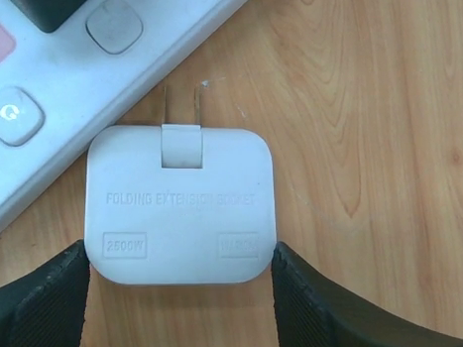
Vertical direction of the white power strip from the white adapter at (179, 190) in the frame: up
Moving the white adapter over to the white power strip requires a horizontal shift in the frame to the left.
